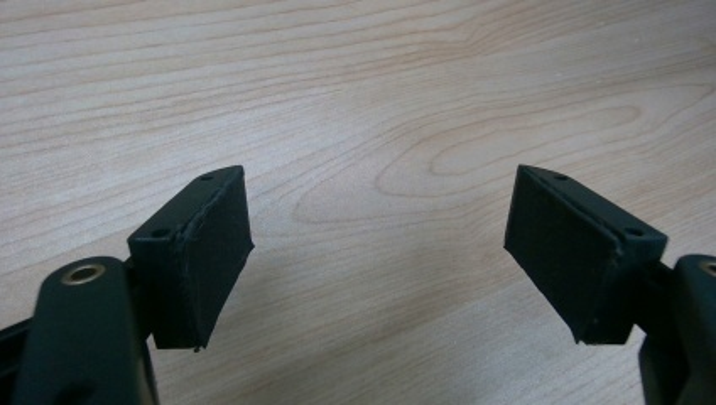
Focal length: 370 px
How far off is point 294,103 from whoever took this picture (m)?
about 0.139 metres
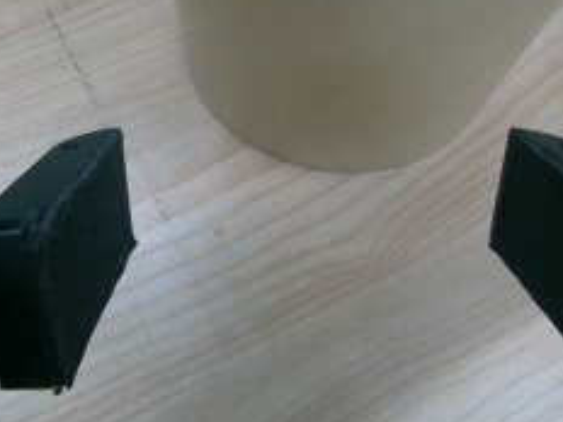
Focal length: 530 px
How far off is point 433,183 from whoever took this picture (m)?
about 0.202 metres
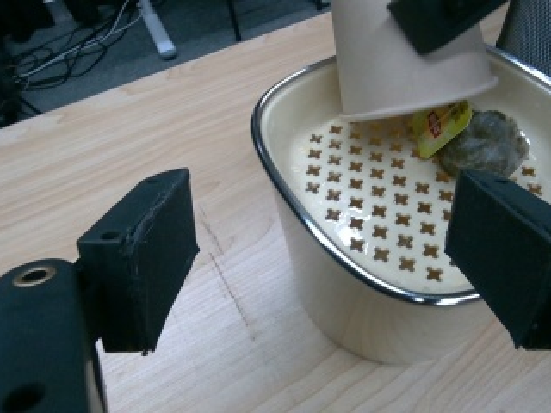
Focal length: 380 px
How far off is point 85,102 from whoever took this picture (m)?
about 0.410 metres
